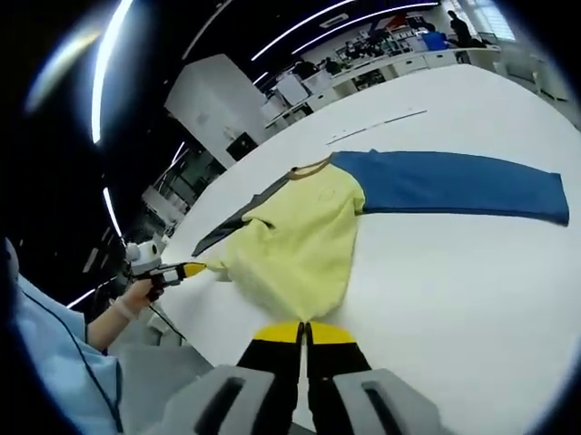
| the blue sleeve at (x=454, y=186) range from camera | 6.8 in |
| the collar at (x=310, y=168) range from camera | 17.2 in |
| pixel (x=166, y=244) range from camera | 51.2 in |
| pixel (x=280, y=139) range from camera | 35.4 in |
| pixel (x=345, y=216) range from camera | 9.6 in |
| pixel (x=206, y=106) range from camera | 88.1 in |
